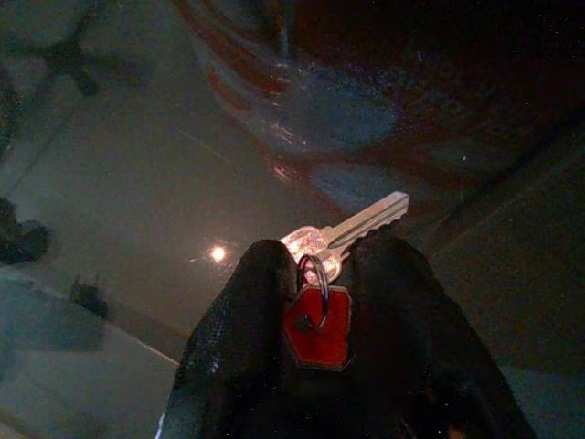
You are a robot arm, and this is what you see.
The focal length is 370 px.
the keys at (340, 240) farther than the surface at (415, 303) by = 3.2 cm
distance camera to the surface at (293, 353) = 8.5 cm
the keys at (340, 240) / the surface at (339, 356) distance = 3.0 cm
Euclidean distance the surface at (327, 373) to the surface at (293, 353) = 0.9 cm
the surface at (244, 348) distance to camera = 6.1 cm
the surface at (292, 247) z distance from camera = 10.0 cm
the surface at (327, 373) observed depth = 8.1 cm
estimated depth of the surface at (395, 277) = 7.5 cm
